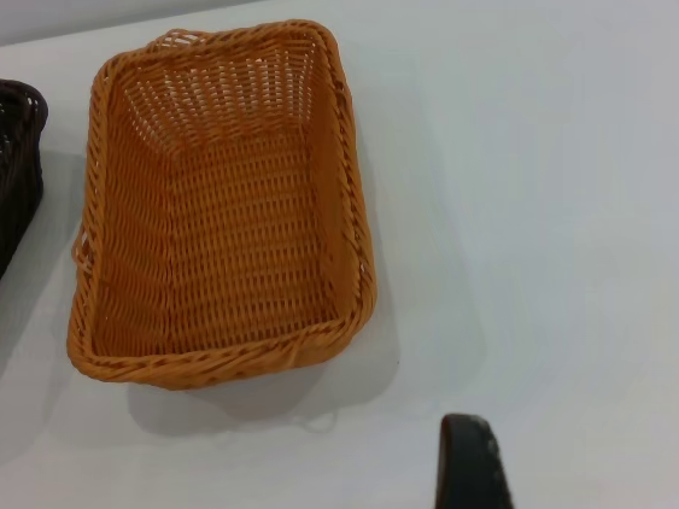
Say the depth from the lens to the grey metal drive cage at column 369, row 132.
No grey metal drive cage in view, so I can't say.
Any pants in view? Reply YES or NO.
NO
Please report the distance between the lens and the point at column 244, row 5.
Around 722 mm.
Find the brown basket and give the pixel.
column 216, row 205
